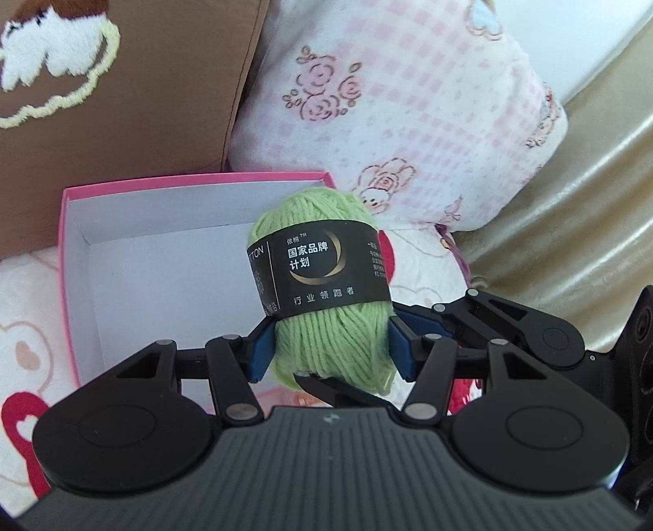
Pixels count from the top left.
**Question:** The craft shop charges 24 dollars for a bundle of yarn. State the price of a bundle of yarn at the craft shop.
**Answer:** 24 dollars

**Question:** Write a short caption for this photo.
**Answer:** Gripper with yarn above an open box

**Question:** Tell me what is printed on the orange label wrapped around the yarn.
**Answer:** The label around the yarn is black, not orange, and it has Chinese text and a gold crescent on it.

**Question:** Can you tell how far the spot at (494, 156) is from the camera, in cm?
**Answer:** 44.3

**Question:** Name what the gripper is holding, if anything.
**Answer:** A skein of light green yarn

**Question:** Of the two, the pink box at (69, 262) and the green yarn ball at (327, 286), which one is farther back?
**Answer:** pink box

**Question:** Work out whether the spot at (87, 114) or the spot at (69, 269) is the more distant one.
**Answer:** spot at (69, 269)

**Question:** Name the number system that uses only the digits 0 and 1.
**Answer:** Binary

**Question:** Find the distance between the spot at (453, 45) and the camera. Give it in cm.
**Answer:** 25.2

